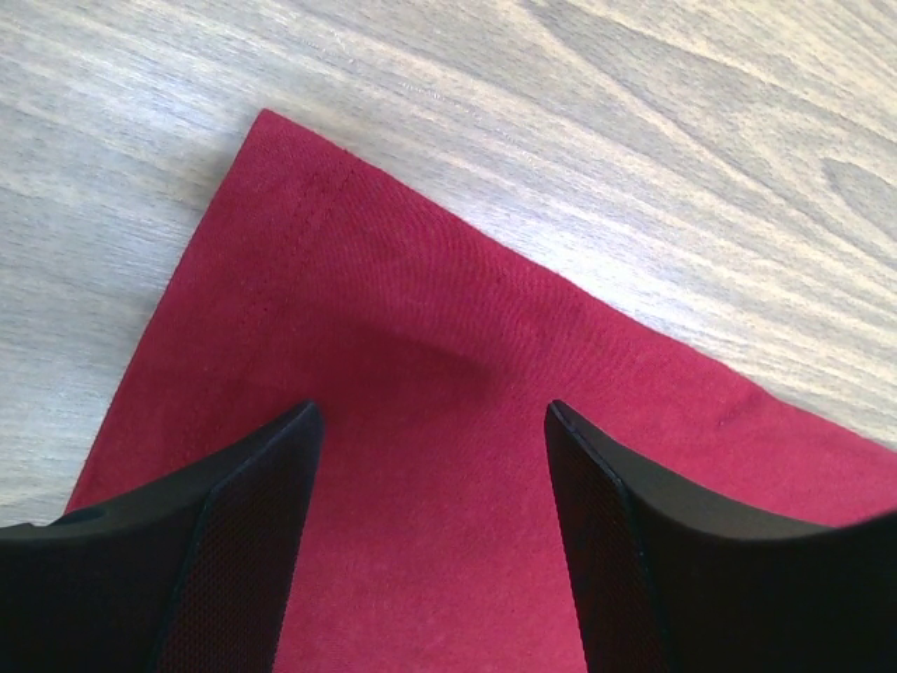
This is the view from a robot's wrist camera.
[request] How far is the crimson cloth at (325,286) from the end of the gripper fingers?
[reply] Around 4.3 centimetres
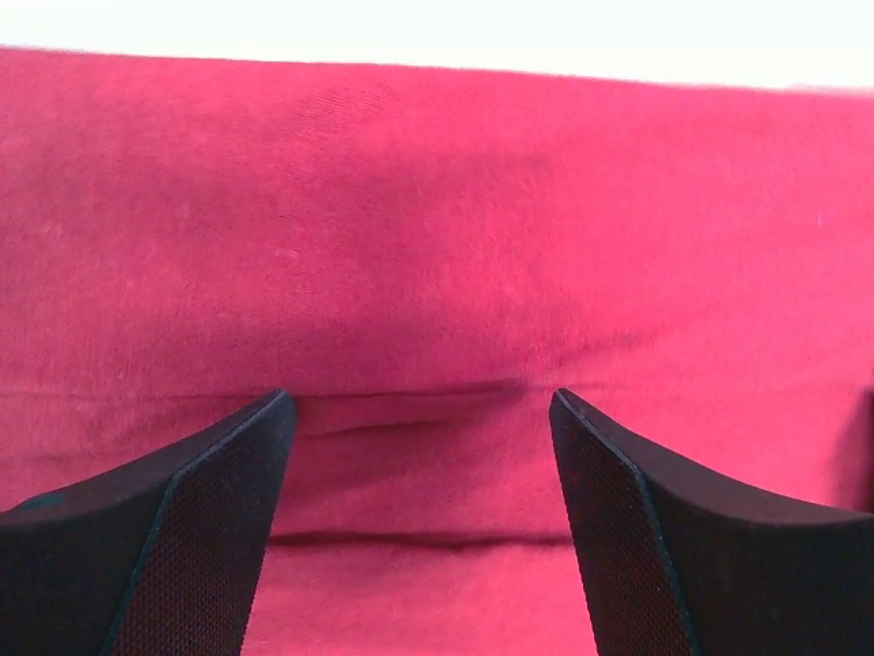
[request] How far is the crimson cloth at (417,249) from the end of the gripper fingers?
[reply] Around 4.3 centimetres
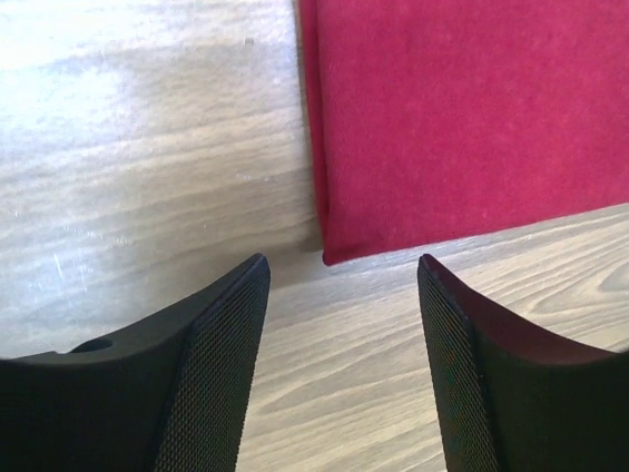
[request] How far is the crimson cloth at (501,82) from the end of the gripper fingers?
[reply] Around 10.0 centimetres
